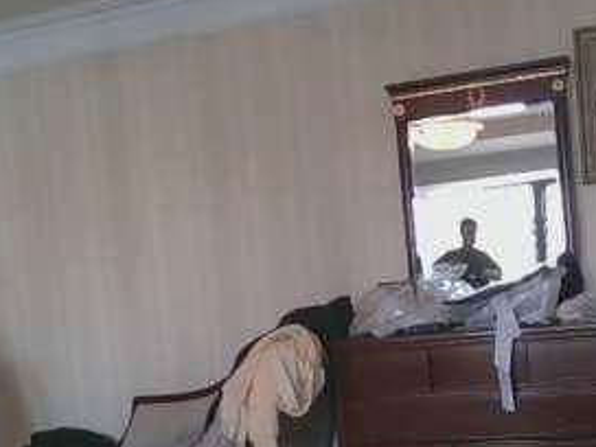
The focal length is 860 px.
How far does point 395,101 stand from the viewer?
365.0 cm

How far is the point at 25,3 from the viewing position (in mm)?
4272

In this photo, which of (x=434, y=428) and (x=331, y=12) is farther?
(x=331, y=12)

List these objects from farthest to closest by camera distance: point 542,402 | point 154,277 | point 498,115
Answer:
point 154,277 → point 498,115 → point 542,402

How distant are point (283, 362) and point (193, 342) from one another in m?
1.132

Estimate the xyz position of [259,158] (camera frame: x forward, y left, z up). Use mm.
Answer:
(4001, 165, 283)

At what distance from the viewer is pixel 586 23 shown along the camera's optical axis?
3.427 meters

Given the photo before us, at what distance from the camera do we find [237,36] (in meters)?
4.059

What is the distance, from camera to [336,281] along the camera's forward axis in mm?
3829

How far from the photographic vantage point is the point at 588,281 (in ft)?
11.097

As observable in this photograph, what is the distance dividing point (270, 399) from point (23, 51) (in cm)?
244.4

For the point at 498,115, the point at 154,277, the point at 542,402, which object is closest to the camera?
the point at 542,402

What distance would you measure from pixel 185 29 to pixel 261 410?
1.949 m

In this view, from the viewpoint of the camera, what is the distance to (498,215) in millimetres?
3497

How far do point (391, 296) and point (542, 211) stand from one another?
0.725 m

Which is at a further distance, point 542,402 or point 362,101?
point 362,101

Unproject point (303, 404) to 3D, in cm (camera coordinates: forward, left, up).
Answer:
(304.1, -2.0, -64.8)

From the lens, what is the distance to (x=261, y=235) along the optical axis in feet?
13.075

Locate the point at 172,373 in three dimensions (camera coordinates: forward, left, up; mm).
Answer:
(4164, 602, -728)

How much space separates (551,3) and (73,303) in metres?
2.655

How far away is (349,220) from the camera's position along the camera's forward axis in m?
3.812

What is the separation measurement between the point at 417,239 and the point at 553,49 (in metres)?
0.943

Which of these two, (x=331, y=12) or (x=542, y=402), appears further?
(x=331, y=12)
